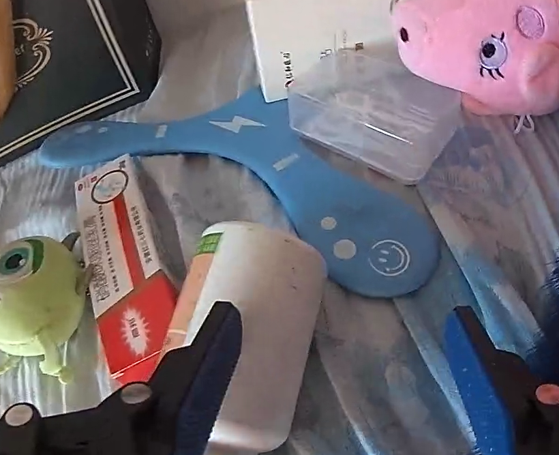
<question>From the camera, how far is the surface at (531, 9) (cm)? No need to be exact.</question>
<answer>16</answer>
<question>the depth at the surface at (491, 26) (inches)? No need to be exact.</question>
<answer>7</answer>
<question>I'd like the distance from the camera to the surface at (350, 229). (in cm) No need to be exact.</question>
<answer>19</answer>
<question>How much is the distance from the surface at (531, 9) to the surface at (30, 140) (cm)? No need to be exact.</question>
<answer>38</answer>
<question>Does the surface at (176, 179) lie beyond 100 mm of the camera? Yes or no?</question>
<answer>Yes</answer>
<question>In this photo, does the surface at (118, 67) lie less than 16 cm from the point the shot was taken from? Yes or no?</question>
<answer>No</answer>
